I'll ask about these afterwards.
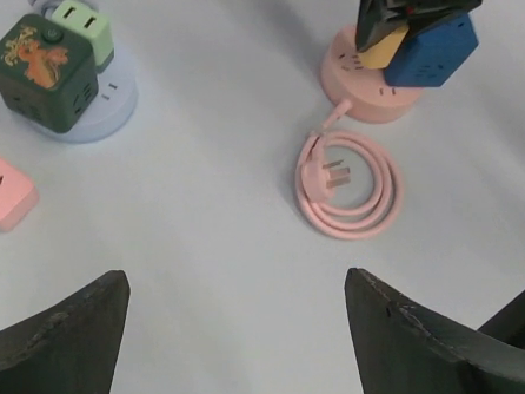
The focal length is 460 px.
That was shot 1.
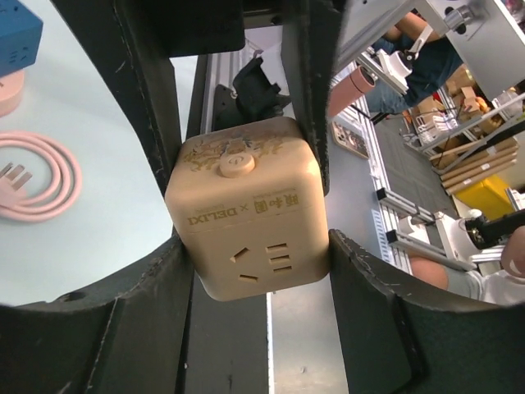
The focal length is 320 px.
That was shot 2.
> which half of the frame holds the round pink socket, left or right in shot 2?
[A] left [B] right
A
